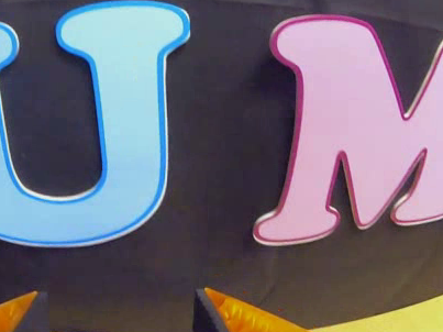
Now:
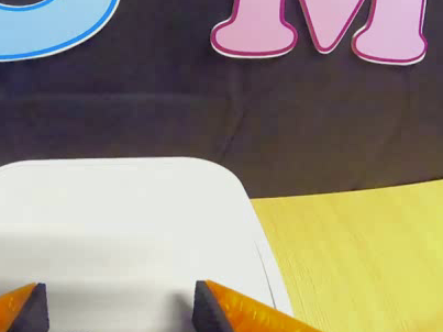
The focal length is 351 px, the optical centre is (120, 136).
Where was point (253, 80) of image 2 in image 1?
[291, 254]
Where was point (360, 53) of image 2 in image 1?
[398, 220]
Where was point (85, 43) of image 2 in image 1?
[125, 236]
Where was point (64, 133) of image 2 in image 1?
[98, 303]
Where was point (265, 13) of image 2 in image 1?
[311, 202]
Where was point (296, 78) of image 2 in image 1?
[333, 248]
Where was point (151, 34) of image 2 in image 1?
[194, 225]
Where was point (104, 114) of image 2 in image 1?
[141, 291]
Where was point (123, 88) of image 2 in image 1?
[162, 270]
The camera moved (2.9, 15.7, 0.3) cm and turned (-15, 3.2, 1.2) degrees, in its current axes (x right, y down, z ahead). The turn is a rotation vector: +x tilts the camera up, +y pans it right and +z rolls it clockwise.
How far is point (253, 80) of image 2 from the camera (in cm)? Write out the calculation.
Same point in image 1: (291, 254)
Lens distortion: too large to triangulate
Estimated depth ≈ 46.3 cm
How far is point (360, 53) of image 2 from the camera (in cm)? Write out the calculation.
Same point in image 1: (398, 220)
Lens distortion: too large to triangulate
Estimated depth ≈ 41.5 cm
